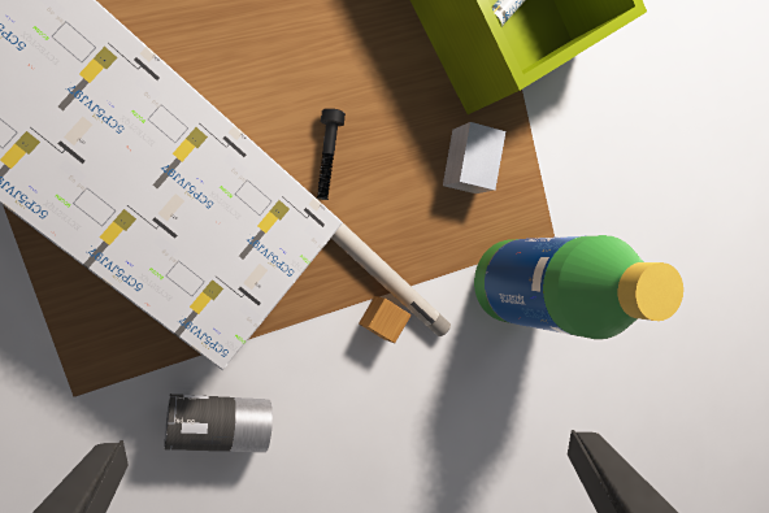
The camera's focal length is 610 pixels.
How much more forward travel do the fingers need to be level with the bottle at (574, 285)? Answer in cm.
approximately 20.5 cm
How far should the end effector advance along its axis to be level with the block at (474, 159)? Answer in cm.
approximately 30.0 cm
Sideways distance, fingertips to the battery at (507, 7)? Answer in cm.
right by 11.1 cm
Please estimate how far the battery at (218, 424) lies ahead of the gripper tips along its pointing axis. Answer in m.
approximately 0.195 m
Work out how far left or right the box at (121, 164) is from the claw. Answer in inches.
left by 4.4 in
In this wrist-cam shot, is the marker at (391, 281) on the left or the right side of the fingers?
right
